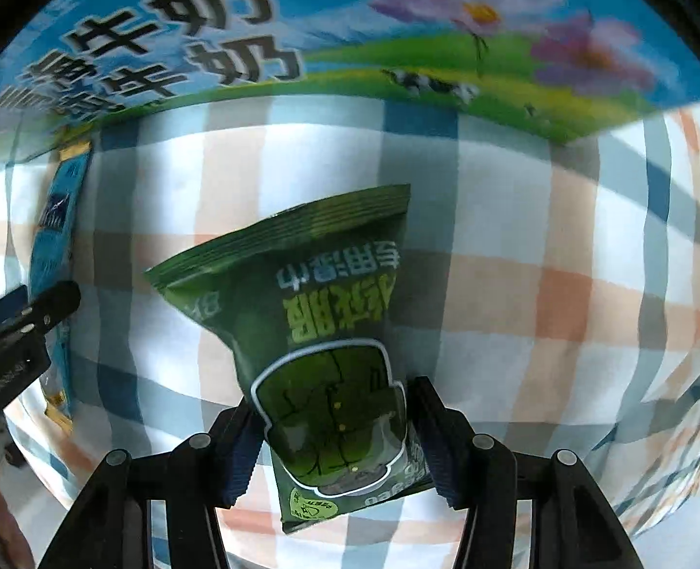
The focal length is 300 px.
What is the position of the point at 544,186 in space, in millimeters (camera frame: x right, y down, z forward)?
(79, -41, 99)

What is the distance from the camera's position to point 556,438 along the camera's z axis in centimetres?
11.8

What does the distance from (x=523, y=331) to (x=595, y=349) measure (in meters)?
0.050

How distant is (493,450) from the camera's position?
0.062 meters

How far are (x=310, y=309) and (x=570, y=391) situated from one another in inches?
5.27

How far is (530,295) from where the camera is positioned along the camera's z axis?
0.349 ft

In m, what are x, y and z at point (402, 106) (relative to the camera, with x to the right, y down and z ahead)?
(0.020, -0.066, 0.096)

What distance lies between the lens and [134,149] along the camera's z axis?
0.101 meters

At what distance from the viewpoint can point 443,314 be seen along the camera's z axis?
4.29 inches

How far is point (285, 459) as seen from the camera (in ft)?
0.267

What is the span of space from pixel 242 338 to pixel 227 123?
0.083 m

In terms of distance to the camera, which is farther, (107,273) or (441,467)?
(107,273)

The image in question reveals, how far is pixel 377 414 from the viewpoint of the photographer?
8.2 centimetres

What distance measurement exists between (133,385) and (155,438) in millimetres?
34

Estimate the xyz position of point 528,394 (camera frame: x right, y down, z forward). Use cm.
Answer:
(8.3, 4.9, 11.4)

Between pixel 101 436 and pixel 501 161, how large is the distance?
0.875ft

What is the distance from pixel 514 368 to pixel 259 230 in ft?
0.368

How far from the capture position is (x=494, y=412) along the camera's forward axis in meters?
0.115

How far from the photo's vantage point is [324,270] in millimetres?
74

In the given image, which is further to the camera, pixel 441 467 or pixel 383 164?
pixel 383 164
